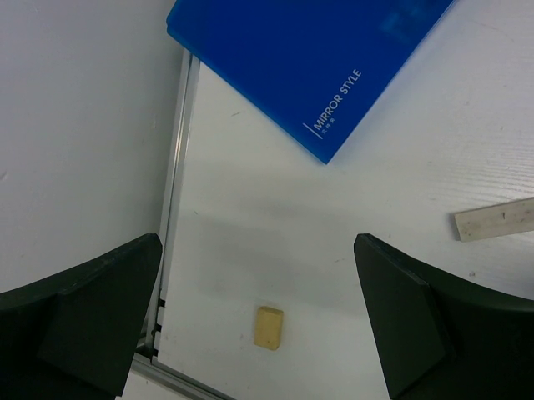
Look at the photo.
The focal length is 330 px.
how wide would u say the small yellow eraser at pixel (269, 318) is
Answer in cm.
Probably around 2.3 cm.
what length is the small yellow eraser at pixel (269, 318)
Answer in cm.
3.4 cm.
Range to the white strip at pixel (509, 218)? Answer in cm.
Roughly 21.0 cm.
